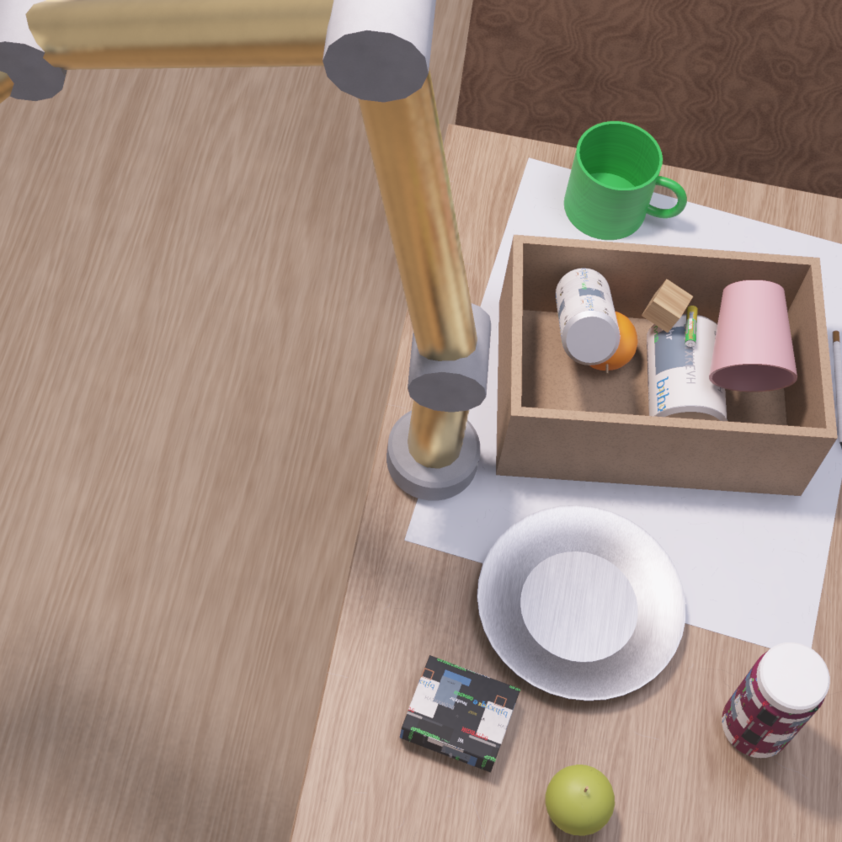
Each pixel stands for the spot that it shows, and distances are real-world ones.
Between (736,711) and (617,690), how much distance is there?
0.352ft

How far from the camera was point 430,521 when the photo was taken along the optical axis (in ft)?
5.085

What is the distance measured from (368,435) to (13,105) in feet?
2.986

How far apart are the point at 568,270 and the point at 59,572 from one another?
3.893ft

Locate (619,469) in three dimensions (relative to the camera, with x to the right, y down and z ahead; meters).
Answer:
(0.190, 0.046, 1.558)

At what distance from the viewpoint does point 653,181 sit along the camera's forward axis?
1661 millimetres

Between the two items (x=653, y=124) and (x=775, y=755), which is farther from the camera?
(x=653, y=124)

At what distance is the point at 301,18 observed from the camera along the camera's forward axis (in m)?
1.063

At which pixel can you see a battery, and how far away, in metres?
[691,326], 1.572 metres

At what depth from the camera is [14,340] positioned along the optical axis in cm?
267.7

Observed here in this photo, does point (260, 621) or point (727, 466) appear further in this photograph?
point (260, 621)

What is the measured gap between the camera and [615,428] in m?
1.488

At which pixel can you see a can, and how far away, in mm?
(587, 317), 1471 mm

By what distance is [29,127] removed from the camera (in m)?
2.889

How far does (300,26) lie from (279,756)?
4.962 ft

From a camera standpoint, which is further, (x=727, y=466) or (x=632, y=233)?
(x=632, y=233)

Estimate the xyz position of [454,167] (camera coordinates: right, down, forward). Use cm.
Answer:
(3.6, -27.3, 175.6)

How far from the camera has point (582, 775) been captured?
138.8cm

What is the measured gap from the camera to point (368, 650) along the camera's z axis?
1.484 meters
